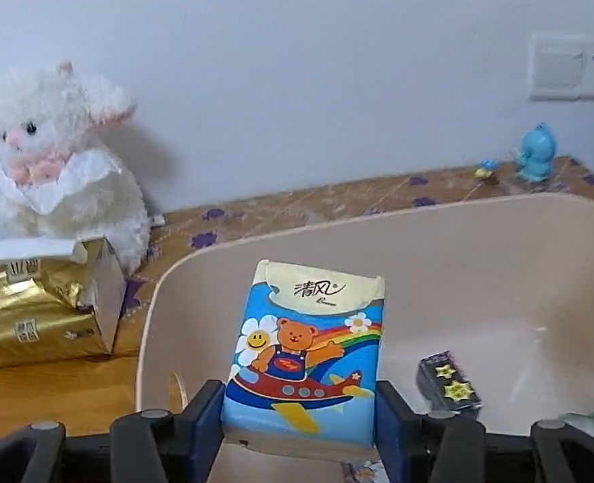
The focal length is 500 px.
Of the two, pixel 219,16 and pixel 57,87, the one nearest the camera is pixel 57,87.
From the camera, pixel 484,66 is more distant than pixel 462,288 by 0.228 metres.
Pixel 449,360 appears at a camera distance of 0.323 metres.
